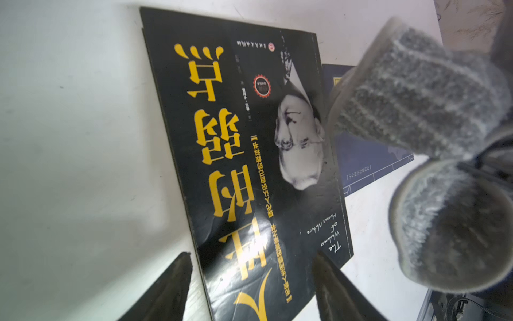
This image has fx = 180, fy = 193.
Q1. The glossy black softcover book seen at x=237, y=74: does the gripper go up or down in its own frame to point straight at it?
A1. Up

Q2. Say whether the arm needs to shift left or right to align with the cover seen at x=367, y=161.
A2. Right

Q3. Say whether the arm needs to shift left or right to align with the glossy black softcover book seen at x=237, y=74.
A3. Left

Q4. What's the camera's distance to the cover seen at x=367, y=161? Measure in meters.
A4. 0.216 metres

